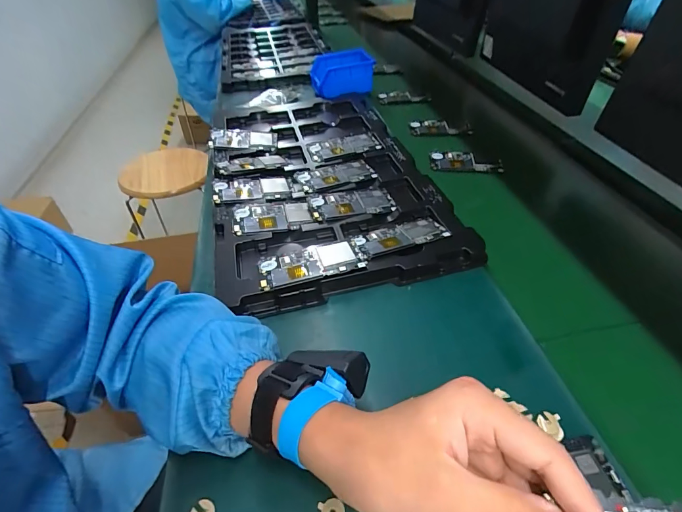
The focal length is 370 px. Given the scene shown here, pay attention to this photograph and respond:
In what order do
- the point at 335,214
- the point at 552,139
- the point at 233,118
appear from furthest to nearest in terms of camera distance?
the point at 233,118
the point at 552,139
the point at 335,214

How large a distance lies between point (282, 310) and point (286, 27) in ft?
3.91

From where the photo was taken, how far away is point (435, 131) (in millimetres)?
752

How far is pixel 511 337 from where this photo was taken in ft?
1.25

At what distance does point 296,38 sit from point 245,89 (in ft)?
1.42

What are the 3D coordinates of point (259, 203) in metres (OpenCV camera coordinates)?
(-0.120, -0.078, 0.544)

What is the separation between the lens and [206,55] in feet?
4.75

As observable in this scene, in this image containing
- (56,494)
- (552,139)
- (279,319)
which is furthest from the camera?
(552,139)

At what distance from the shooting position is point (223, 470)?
0.30 m

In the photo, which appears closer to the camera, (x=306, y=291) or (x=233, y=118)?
(x=306, y=291)

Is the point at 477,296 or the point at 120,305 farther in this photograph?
the point at 477,296

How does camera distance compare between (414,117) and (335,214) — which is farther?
(414,117)

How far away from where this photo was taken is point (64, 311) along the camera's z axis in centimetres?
27.2

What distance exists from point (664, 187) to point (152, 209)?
5.738ft

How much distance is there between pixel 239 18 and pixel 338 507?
1.43 meters

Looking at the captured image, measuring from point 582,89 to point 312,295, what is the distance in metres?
0.64

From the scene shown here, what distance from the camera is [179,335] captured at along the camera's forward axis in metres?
0.31

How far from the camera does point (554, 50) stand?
732 mm

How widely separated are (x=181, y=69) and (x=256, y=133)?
1.12 metres

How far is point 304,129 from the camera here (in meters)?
0.73

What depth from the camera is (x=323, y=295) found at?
43.7 cm

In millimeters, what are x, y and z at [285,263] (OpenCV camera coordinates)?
(-67, 9, 448)

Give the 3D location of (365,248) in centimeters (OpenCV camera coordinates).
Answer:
(3.0, -1.0, 46.2)
